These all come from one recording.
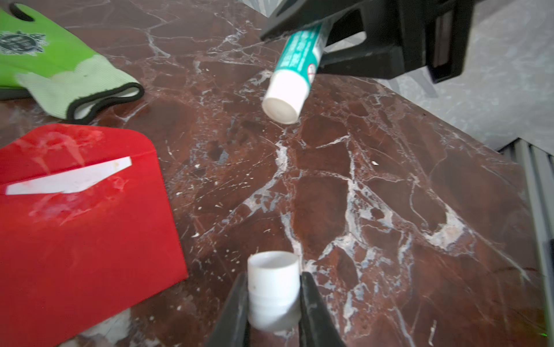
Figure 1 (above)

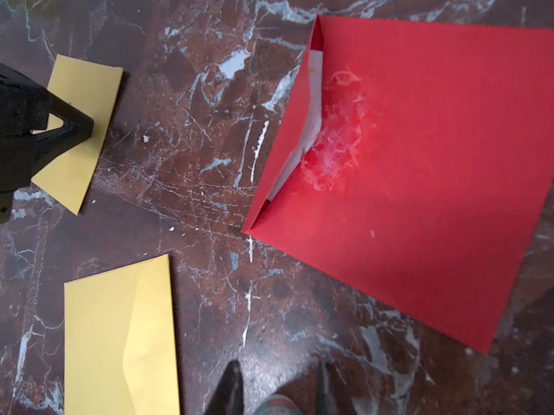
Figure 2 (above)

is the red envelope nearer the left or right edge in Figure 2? right
